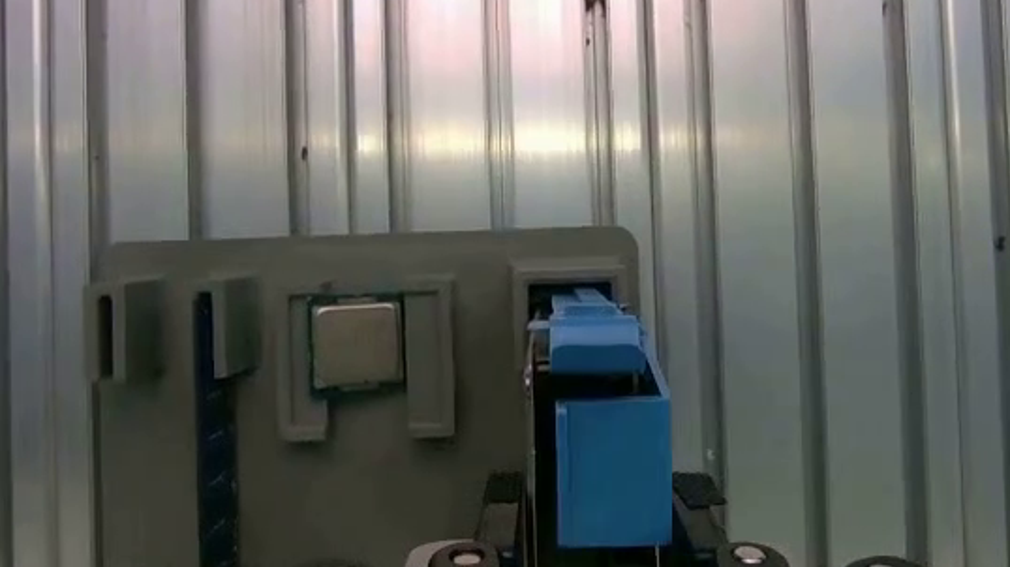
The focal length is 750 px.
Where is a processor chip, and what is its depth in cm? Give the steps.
Pixel: (355, 340)
Edge pixels: (312, 344), (400, 344)
Span in pixels = 400 - 312 = 88 px
Physical span: about 3.2 cm
Distance = focal length * physical span / span in pixels = 750 * 3.2 / 88 = 27.3 cm
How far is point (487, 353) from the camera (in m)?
0.282
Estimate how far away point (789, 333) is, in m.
0.294
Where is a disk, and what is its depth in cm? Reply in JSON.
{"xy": [609, 455], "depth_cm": 13.2}
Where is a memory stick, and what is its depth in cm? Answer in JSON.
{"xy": [214, 455], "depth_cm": 26.6}
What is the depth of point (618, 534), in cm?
13.1
